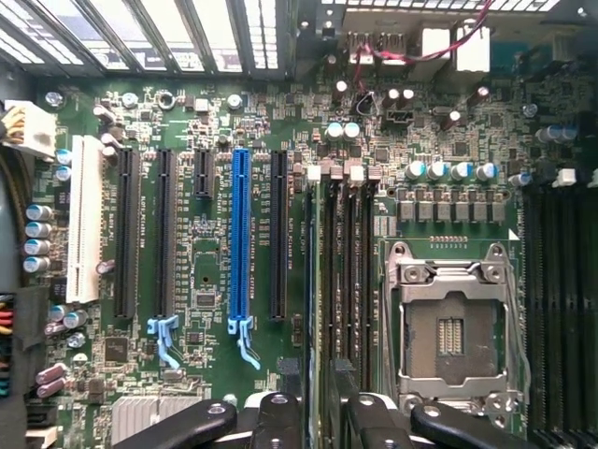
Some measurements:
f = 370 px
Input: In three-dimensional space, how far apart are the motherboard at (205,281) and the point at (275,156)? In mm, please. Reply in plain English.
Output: From the motherboard at (205,281) to the point at (275,156) it is 78 millimeters.
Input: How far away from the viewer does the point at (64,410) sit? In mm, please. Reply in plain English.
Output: The point at (64,410) appears at a camera distance of 195 millimeters.
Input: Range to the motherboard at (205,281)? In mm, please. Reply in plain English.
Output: The motherboard at (205,281) has a depth from the camera of 201 millimeters.
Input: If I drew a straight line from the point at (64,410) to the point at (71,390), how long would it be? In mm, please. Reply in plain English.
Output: The 3D distance between the point at (64,410) and the point at (71,390) comes to 11 millimeters.
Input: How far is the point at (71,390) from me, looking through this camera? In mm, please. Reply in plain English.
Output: Judging by eye, the point at (71,390) is 196 millimeters from the camera.
